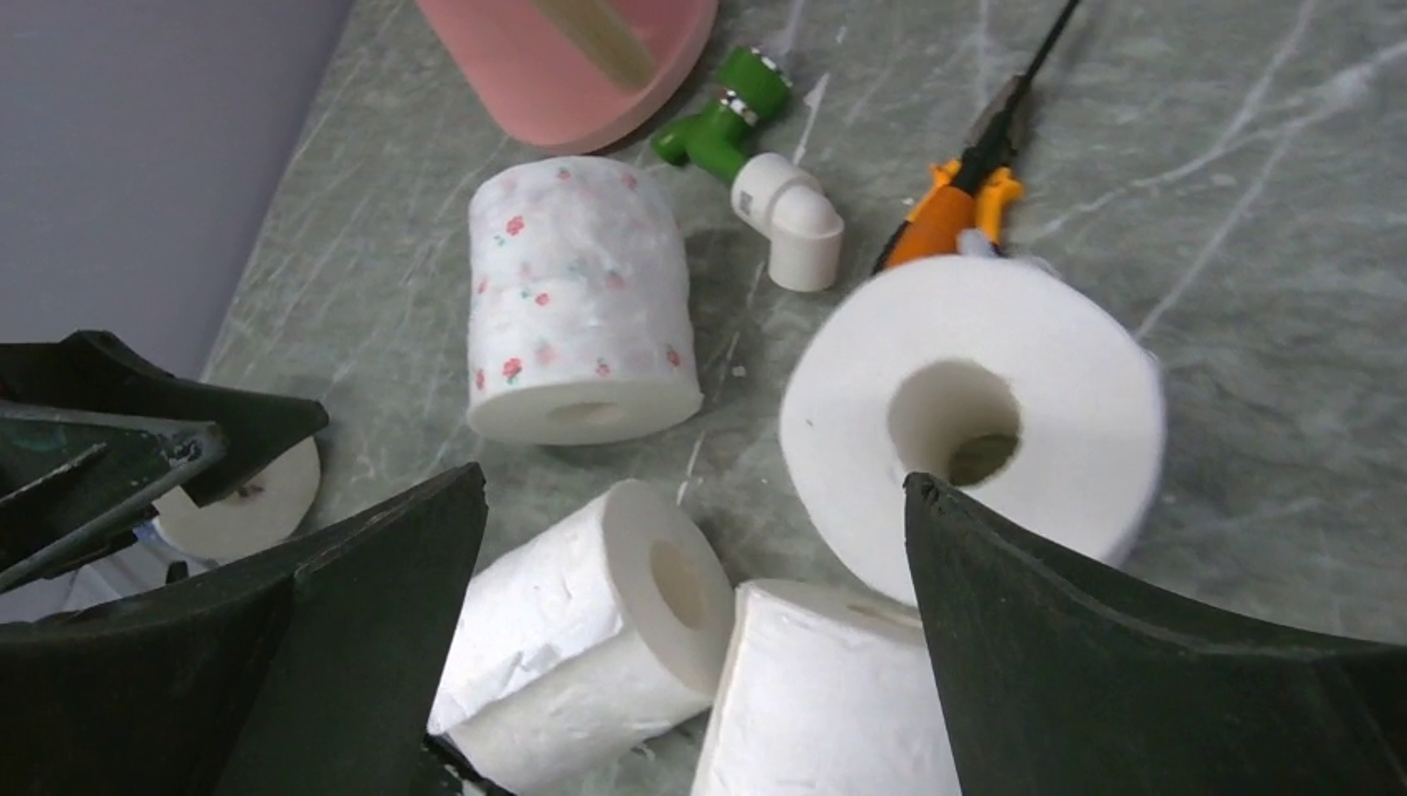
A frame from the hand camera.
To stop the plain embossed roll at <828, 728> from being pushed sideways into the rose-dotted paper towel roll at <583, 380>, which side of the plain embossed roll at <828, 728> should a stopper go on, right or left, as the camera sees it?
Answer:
left
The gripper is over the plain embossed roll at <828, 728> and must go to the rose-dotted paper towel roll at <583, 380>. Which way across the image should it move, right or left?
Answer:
left
